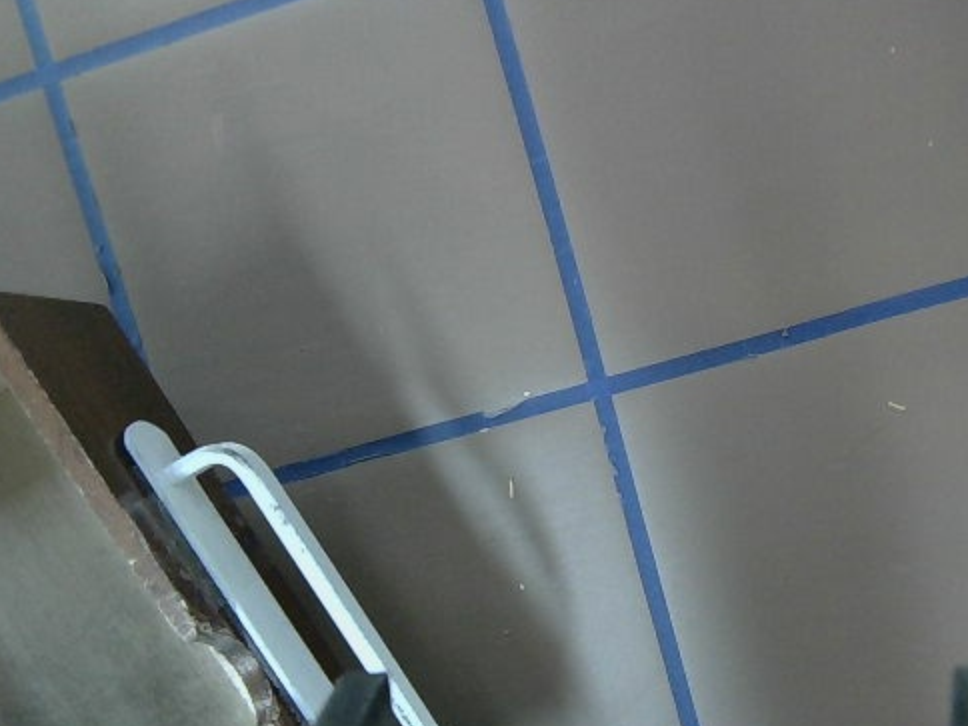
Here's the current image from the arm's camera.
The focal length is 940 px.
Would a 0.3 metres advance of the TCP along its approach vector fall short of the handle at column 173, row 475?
No.
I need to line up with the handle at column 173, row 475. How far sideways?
Something like 0.188 metres to the left.
